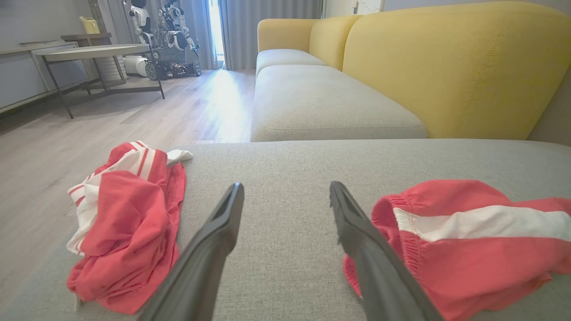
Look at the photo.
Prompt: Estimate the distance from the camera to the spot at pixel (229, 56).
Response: 344.3 centimeters

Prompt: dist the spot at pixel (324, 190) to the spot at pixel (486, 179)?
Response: 27.1 centimeters

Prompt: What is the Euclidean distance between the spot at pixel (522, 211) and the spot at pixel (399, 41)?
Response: 92.6 centimeters

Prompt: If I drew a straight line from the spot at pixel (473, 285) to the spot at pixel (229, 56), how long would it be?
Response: 393.6 centimeters

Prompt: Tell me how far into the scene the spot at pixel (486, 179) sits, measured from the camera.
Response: 34.3 centimeters

